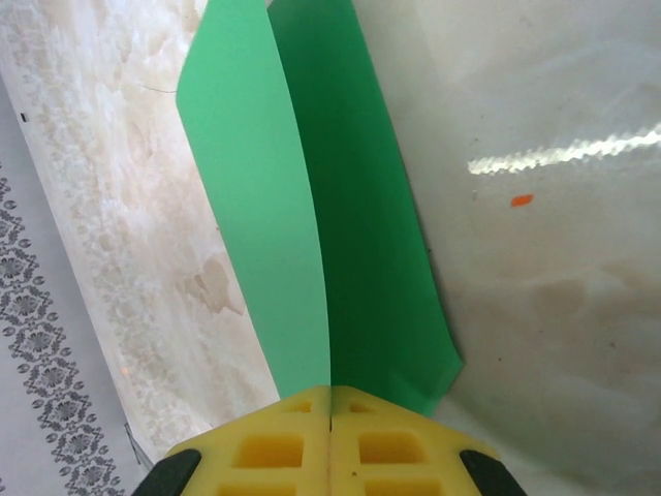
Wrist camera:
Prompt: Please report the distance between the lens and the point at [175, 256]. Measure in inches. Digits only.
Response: 8.6

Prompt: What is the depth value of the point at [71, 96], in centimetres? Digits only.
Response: 28.7

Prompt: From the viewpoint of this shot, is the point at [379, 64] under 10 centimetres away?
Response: Yes

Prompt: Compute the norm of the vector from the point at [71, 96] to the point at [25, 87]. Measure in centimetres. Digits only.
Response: 20.2

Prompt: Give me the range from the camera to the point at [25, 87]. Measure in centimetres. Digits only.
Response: 42.2

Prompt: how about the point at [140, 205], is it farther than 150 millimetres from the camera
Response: Yes

